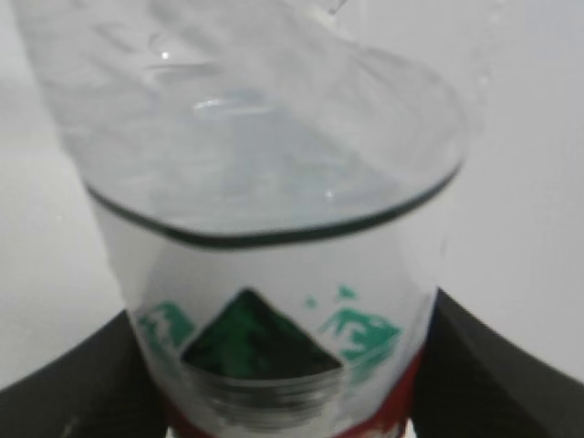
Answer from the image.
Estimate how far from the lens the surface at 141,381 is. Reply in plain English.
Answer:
The surface at 141,381 lies at roughly 8.5 centimetres from the camera.
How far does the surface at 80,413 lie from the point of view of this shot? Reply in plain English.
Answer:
From where the picture was taken, the surface at 80,413 is about 6.2 centimetres away.
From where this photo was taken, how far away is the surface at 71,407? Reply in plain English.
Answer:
The image puts the surface at 71,407 at a depth of 6.3 centimetres.
